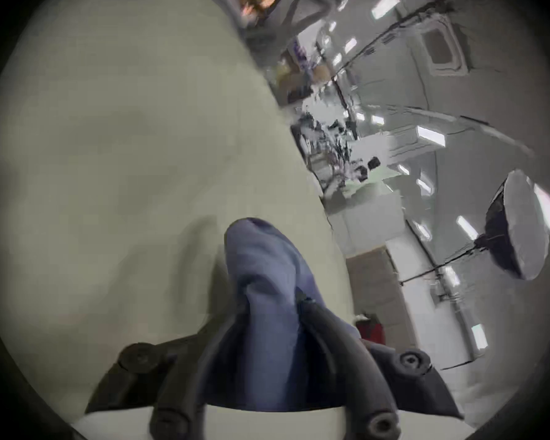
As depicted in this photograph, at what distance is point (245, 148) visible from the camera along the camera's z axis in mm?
267

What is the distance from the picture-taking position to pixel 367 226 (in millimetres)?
3193

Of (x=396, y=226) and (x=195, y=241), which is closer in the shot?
(x=195, y=241)

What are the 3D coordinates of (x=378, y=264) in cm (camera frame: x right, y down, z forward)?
(76.8, 33.5, 114.6)

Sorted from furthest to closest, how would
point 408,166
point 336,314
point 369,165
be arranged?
point 408,166, point 369,165, point 336,314

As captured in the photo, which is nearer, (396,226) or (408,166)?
(396,226)

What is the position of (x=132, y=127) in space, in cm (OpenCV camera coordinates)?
(-10.2, -6.5, 8.7)

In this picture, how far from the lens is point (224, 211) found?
17.3 cm

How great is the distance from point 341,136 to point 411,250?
596.5 centimetres

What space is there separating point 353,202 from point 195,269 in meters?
3.528

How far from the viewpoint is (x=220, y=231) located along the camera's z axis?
15.6 centimetres

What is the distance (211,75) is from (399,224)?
12.573ft

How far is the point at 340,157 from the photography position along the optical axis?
2895 mm

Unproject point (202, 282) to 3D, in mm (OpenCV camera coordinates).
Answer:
(-53, 46, 117)

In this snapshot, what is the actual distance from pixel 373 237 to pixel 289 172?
11.202 ft

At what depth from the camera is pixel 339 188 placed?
3.112 metres

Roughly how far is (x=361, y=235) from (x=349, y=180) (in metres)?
1.158

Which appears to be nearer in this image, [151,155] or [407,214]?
[151,155]

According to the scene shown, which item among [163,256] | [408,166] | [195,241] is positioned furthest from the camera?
[408,166]

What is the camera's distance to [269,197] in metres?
0.303

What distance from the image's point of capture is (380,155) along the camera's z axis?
16.503 ft

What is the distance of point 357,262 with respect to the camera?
126.0cm

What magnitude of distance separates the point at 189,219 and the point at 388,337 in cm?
114.8
